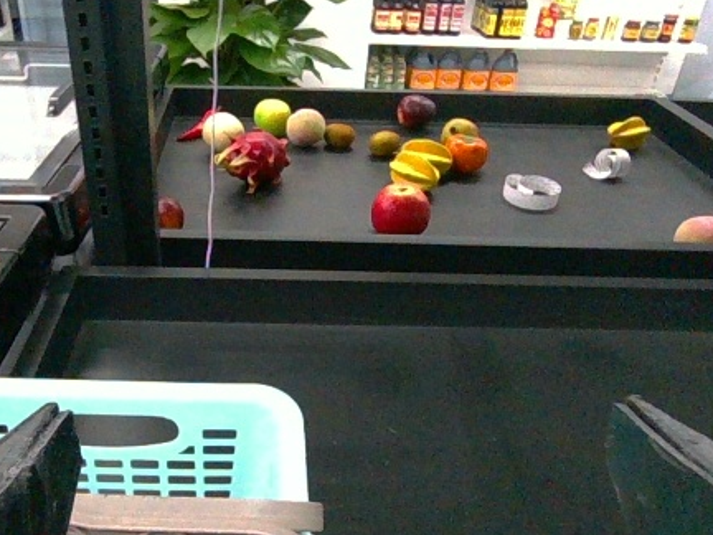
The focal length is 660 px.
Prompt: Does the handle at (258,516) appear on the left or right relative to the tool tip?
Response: left

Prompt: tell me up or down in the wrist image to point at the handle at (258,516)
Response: down

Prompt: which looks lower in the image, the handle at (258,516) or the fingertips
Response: the handle at (258,516)

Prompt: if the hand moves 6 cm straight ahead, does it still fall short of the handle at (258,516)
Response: yes

